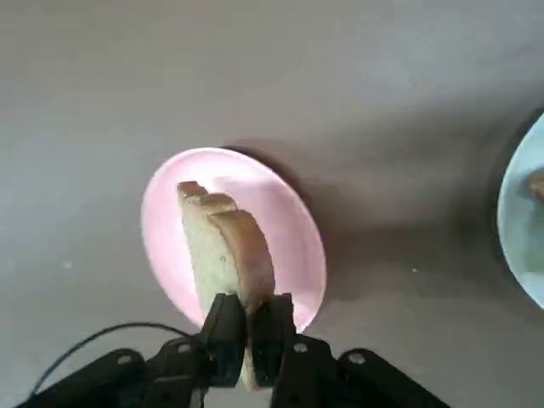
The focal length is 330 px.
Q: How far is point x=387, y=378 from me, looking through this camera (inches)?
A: ~3.5 in
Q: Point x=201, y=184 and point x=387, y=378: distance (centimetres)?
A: ~25.8 cm
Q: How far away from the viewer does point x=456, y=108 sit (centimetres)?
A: ~21.2 cm
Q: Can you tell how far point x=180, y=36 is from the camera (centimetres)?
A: ~28.8 cm
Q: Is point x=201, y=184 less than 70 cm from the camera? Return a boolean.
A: true
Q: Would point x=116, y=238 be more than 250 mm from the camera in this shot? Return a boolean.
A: true
